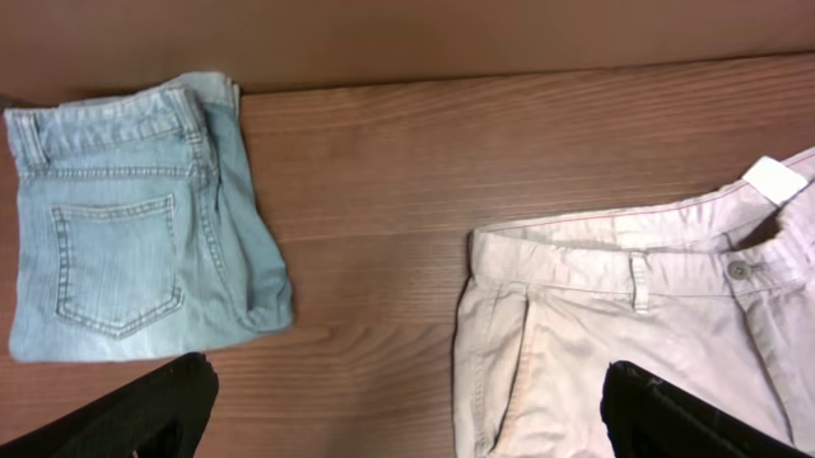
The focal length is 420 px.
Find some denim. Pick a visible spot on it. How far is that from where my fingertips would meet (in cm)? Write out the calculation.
Where the fingertips would meet: pixel (404, 376), depth ≈ 9.5 cm
Denim: pixel (154, 280), depth ≈ 39.2 cm
Ahead = object depth - fingertip depth = 39.2 - 9.5 = 29.7 cm
Right of the fingertips ≈ -24.2 cm
Down from the fingertips ≈ 1.4 cm
Total distance = sqrt(ahead^2 + right^2 + down^2) = sqrt(29.7^2 + (-24.2)^2 + 1.4^2) = 38.3 cm
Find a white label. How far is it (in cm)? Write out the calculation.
Location: (777, 182)
Opposite edges: (763, 195), (785, 167)
Size in the image = sqrt((785 - 763)^2 + (195 - 167)^2) = 36 px
Real size ≈ 3.6 cm
Depth = focal length * real size / size in the image = 420 * 3.6 / 36 = 42.0 cm
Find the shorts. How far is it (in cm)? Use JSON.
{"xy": [666, 286], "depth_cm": 38.4}
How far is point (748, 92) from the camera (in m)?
0.414
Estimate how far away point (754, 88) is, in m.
0.414
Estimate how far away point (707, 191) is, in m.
0.398
